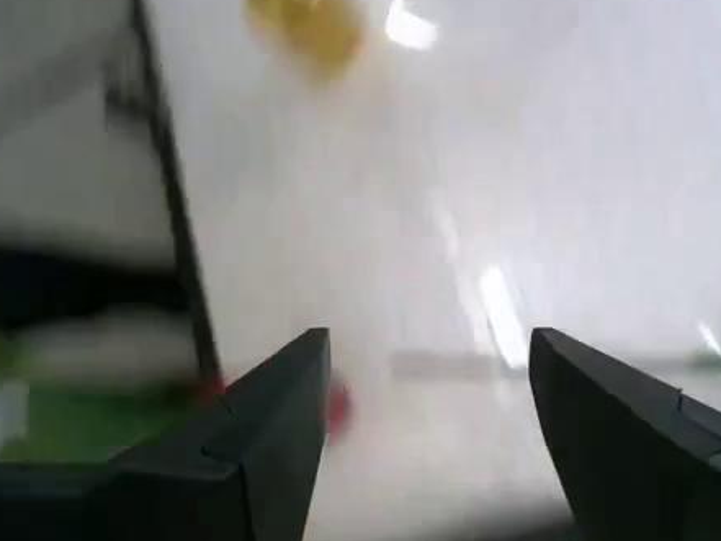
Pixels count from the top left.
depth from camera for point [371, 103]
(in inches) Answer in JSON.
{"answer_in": 18.2}
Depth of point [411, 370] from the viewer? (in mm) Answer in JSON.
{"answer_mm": 414}
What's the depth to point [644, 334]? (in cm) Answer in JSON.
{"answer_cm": 33.8}
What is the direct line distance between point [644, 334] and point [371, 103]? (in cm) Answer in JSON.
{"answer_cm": 28.6}
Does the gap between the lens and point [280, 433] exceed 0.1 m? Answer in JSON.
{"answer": false}
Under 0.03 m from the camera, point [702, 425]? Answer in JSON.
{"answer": false}
